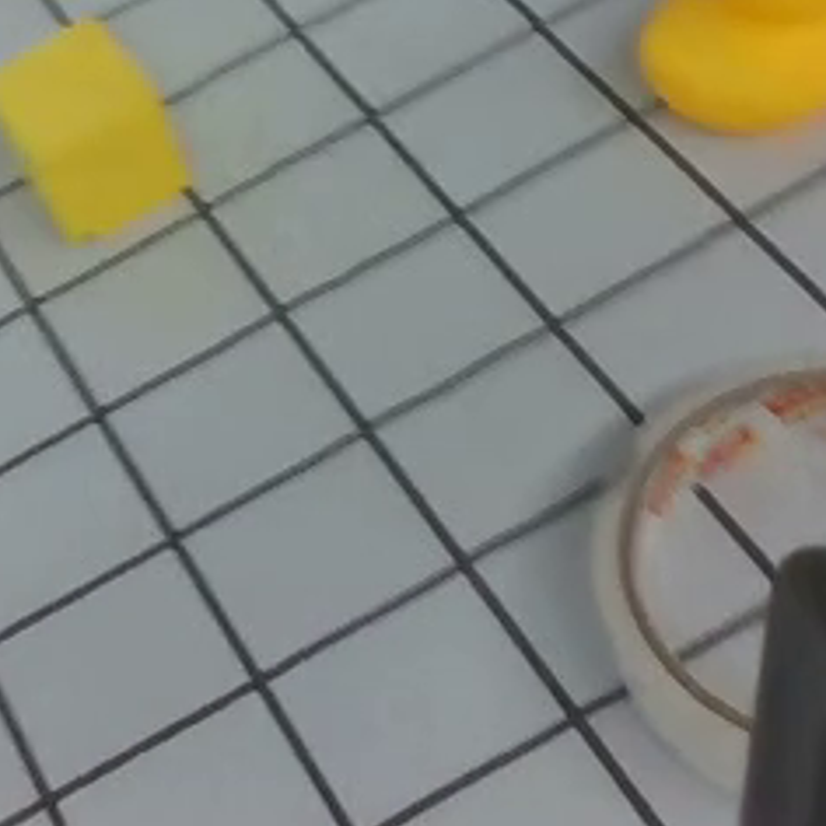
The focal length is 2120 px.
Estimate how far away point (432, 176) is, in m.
0.518
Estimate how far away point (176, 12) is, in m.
0.584
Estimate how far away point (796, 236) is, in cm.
47.7
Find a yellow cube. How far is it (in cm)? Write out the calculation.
Position in the image: (82, 110)
Opposite edges: (39, 43), (140, 216)
Size in pixels = sqrt((140 - 39)^2 + (216 - 43)^2) = 200 px
True size: about 5.0 cm
Depth = focal length * true size / size in pixels = 2120 * 5.0 / 200 = 53.0 cm
